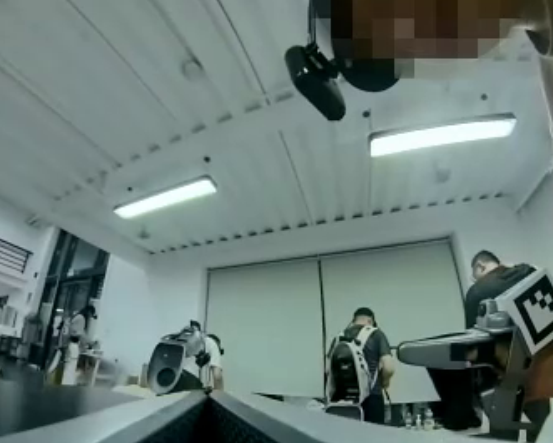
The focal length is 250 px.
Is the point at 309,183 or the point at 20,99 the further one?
the point at 309,183

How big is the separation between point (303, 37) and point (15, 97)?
2255mm

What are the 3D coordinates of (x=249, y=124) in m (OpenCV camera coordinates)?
(-0.185, -0.755, 1.940)

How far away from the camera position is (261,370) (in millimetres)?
3026

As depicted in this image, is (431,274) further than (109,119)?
Yes

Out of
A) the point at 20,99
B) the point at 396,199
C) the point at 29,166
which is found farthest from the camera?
the point at 396,199

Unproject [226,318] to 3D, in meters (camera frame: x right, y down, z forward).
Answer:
(-0.702, 1.430, 3.484)

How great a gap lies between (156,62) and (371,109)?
5.360 feet

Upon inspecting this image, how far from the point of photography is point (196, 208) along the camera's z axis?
3.046 meters

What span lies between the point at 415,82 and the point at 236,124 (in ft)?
4.412

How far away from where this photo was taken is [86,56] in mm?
1295

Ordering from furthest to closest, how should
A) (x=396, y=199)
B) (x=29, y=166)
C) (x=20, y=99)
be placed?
1. (x=396, y=199)
2. (x=29, y=166)
3. (x=20, y=99)

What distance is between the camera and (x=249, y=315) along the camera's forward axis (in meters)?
3.442

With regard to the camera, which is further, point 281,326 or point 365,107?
point 281,326

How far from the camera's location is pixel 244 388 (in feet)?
9.628

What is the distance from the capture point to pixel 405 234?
329.7 cm

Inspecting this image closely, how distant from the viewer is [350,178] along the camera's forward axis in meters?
2.754

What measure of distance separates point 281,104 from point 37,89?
1934mm

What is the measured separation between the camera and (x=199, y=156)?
221.5cm

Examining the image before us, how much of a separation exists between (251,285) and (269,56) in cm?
293.0

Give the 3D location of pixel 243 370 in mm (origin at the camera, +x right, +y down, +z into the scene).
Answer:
(-381, 2026, 3067)

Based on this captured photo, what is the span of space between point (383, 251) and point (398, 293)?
590 millimetres

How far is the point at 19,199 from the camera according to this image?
2067 mm
